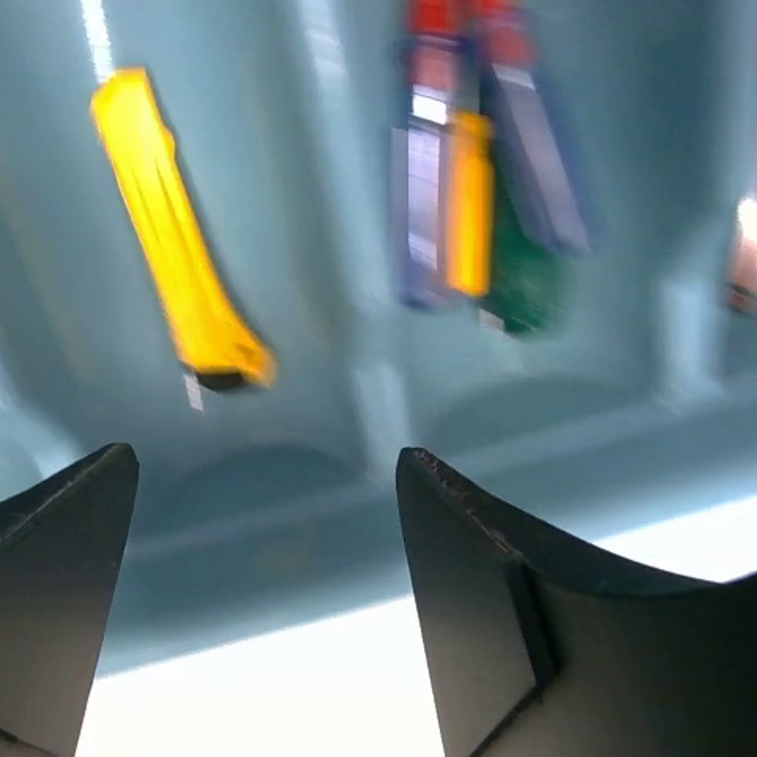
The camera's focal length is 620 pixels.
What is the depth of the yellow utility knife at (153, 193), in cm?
21.8
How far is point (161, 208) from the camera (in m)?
0.217
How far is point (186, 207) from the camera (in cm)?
21.8
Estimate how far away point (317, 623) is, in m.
0.213
